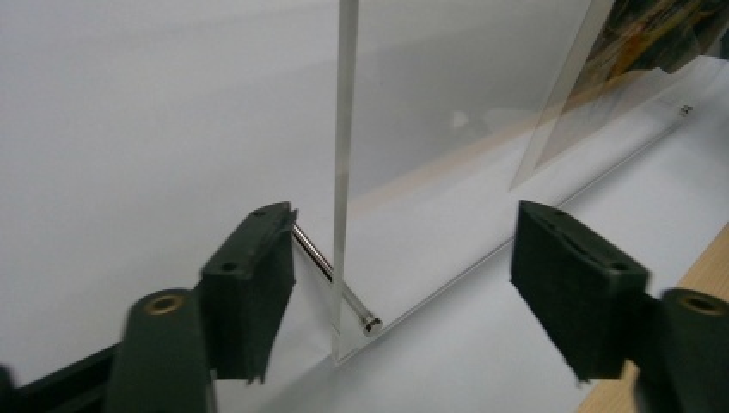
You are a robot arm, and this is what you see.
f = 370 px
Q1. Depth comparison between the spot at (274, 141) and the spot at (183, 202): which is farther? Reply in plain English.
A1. That's the spot at (274, 141).

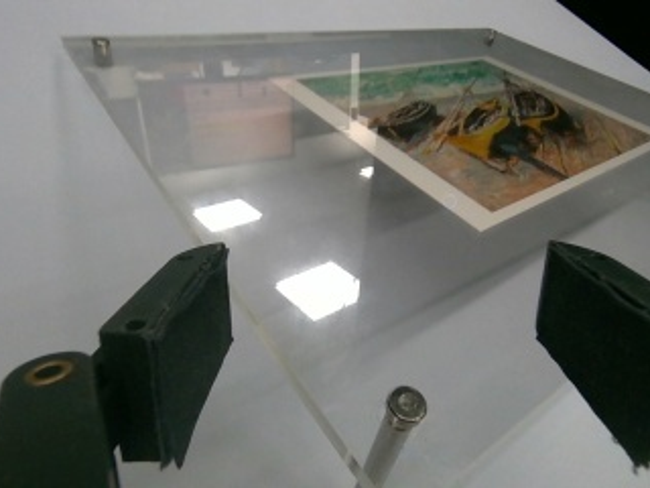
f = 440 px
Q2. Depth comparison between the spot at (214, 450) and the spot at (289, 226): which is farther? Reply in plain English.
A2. That's the spot at (289, 226).

